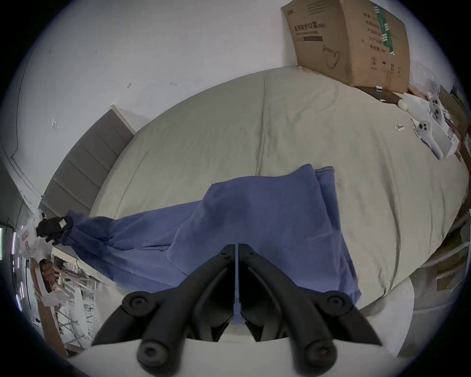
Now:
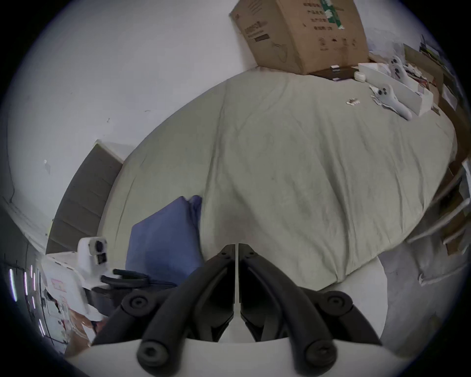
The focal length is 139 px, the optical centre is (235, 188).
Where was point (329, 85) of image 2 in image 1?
[377, 104]
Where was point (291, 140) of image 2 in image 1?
[352, 148]
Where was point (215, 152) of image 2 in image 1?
[264, 138]
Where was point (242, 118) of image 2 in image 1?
[294, 111]
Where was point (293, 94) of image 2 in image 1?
[345, 102]
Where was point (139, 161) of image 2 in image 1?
[157, 134]
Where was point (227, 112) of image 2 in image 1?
[273, 100]
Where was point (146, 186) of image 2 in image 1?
[165, 161]
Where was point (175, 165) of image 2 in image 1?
[208, 143]
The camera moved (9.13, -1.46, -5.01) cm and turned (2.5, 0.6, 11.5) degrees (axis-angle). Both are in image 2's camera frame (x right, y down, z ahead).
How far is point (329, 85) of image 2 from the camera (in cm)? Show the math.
Same point in image 1: (377, 104)
Lens distortion: too large to triangulate
Estimated depth ≈ 30.4 cm
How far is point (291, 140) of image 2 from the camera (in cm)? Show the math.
Same point in image 1: (352, 148)
Lens distortion: too large to triangulate
Estimated depth ≈ 25.6 cm
